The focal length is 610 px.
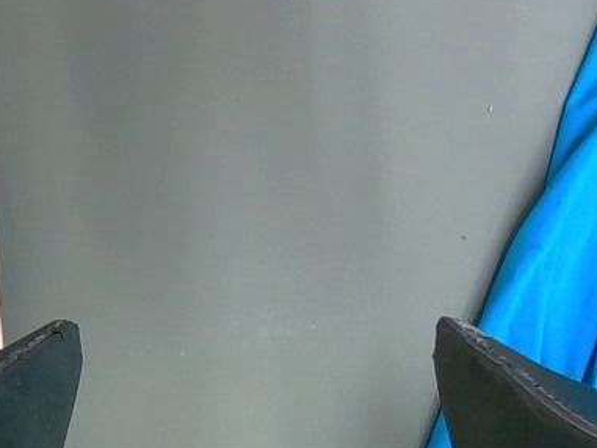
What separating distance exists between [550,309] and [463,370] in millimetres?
325

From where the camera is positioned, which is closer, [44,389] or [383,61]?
[44,389]

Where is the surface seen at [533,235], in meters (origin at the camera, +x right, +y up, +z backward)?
(0.153, -0.008, -0.412)

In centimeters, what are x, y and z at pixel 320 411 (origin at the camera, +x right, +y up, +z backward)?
(1.3, -11.0, -35.7)

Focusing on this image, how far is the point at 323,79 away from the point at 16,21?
0.165 m

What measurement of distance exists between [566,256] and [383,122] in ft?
0.533

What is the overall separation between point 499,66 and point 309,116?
143 millimetres

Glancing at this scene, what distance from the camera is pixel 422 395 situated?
1.276 ft

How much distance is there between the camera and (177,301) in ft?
1.048

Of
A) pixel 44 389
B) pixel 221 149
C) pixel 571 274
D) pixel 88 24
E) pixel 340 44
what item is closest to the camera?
pixel 44 389

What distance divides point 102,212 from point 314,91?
0.137 metres

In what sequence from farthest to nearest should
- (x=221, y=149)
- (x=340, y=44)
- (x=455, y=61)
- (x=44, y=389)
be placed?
(x=455, y=61)
(x=340, y=44)
(x=221, y=149)
(x=44, y=389)

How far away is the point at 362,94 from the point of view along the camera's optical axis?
0.368 m

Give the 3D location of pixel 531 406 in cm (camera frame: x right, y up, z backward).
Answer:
(3.7, -2.9, -9.7)

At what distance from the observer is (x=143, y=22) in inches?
12.27

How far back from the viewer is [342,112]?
1.188ft

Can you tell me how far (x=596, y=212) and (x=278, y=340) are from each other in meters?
0.246

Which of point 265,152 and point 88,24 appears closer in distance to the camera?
point 88,24

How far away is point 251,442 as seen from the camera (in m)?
0.338

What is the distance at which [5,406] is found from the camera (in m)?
0.101

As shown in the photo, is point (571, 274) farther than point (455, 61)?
Yes

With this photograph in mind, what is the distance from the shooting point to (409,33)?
38.2 centimetres

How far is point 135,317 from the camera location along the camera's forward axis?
0.310m
